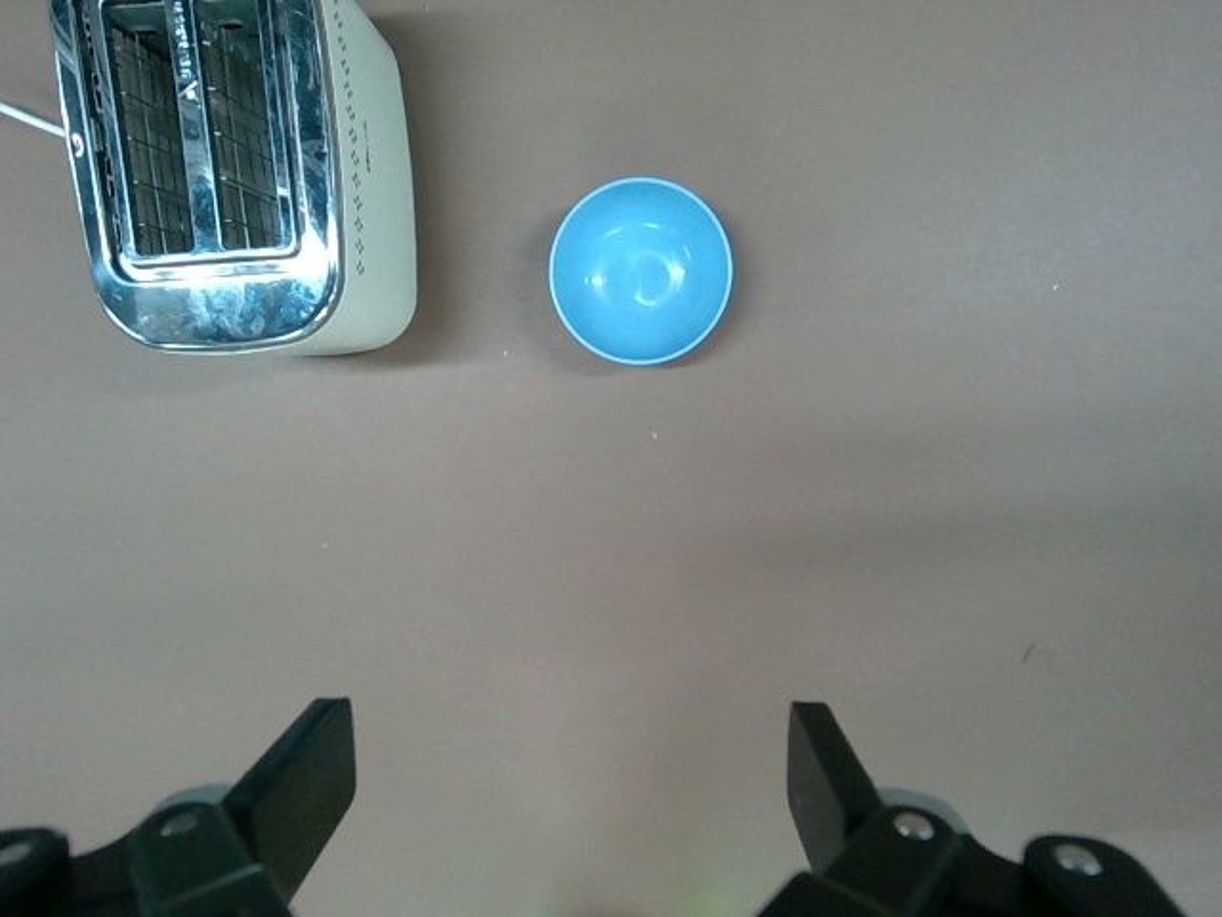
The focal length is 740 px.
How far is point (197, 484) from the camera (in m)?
0.630
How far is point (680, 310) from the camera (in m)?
0.576
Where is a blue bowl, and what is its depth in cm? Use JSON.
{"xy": [640, 270], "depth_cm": 57.9}
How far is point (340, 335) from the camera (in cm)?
48.3
